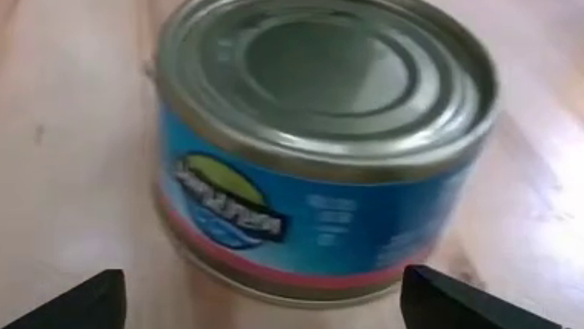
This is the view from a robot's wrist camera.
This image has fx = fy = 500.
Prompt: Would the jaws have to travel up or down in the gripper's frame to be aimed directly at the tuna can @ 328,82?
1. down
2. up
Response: 2. up

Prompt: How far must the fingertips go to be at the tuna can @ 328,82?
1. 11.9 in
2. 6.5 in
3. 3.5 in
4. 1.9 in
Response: 4. 1.9 in

